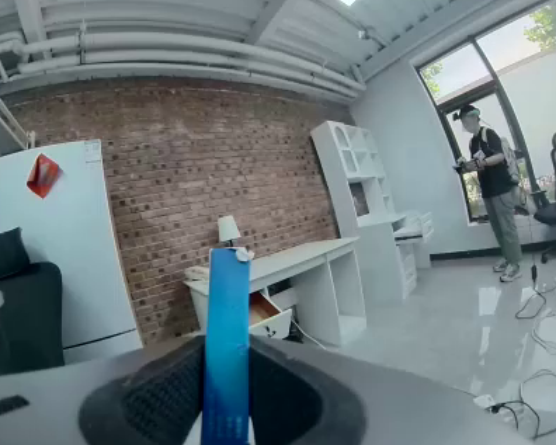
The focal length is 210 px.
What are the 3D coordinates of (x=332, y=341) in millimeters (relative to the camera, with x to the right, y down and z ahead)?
(437, 883, 1491)

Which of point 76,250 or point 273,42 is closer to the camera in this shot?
point 76,250

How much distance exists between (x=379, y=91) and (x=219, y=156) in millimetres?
2595

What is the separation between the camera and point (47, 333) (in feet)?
1.08

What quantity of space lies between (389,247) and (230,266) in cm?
213.4

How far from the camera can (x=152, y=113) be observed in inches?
54.97

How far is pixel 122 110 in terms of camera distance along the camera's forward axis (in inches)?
49.20

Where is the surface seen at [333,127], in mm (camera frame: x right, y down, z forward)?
(622, -1021, 2240)

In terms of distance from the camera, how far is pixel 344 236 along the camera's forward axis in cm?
231.8

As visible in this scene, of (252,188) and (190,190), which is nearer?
(190,190)

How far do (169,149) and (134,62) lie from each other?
0.79 meters

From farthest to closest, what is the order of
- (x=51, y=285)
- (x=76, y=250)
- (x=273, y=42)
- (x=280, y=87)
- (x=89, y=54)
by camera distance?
(x=280, y=87), (x=273, y=42), (x=89, y=54), (x=76, y=250), (x=51, y=285)

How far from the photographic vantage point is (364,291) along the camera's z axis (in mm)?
2215

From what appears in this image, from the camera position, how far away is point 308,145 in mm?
2409

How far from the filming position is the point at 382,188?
2.71 m

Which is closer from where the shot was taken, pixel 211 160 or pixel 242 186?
pixel 211 160

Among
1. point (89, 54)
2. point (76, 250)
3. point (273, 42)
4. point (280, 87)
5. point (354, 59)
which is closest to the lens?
point (76, 250)

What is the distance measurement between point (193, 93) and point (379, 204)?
2.40m

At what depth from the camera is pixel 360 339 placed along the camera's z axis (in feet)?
4.84

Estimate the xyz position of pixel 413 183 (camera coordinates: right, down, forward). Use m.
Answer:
(1.830, -0.526, 2.734)

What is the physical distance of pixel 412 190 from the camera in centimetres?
275.9

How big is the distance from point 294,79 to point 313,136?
0.74m

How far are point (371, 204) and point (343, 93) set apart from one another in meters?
1.57
